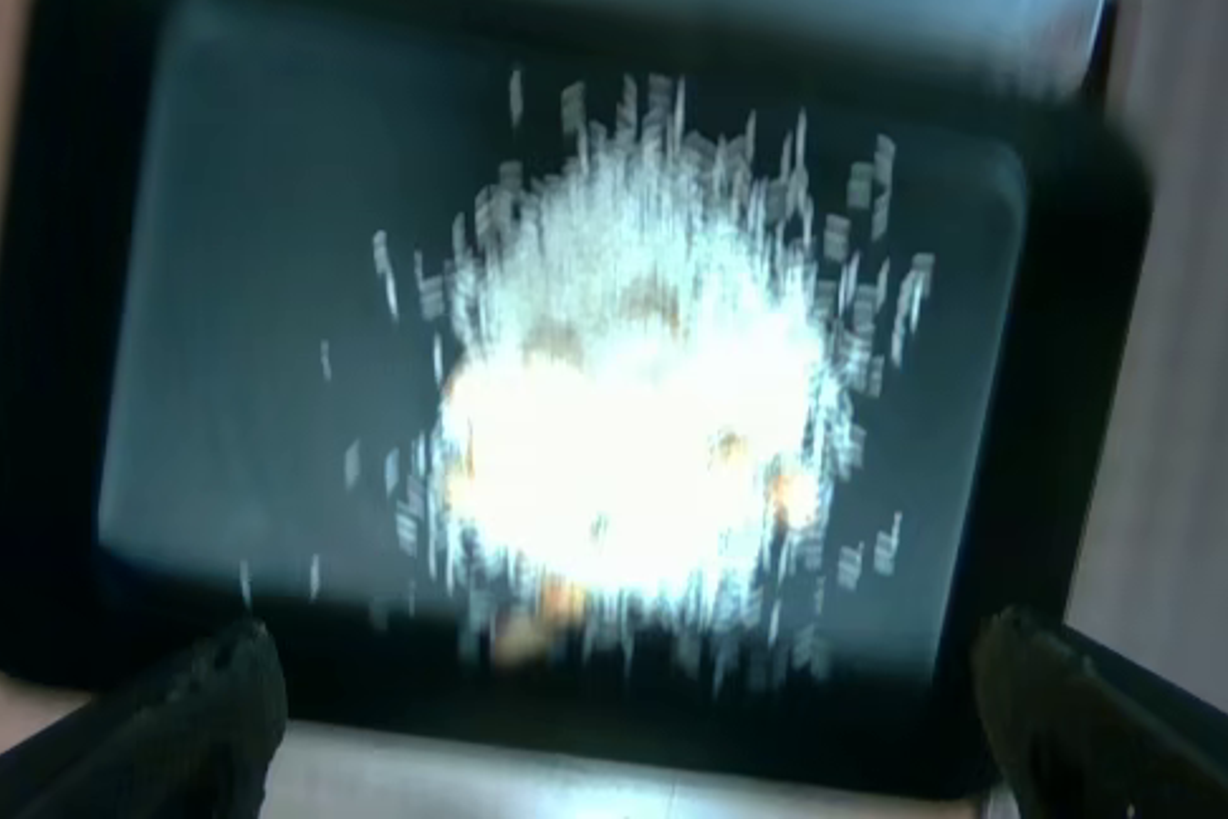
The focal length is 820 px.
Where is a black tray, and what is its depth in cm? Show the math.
Position in the image: (266, 109)
Edge pixels: (500, 743), (605, 9)
Span in the image = √((605 - 500)² + (743 - 9)²) = 741 px
Physical span ≈ 18.9 cm
Distance from the camera = focal length · physical span / span in the image = 820 · 18.9 / 741 = 20.9 cm
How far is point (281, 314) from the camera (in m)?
0.227
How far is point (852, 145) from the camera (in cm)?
23.3
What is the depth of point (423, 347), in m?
0.230
